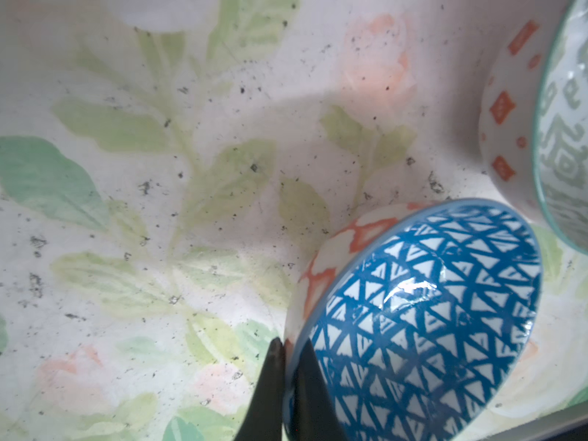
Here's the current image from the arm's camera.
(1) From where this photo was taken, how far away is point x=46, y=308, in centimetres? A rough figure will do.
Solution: 12 centimetres, roughly.
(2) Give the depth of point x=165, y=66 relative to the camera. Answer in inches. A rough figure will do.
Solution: Somewhere near 4 inches.
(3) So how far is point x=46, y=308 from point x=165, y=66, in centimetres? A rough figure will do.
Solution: Looks like 13 centimetres.
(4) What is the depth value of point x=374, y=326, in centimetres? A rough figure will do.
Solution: The camera is 15 centimetres from point x=374, y=326.
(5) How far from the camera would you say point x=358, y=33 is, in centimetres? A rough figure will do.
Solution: The camera is 11 centimetres from point x=358, y=33.
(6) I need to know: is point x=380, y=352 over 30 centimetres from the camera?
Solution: nope
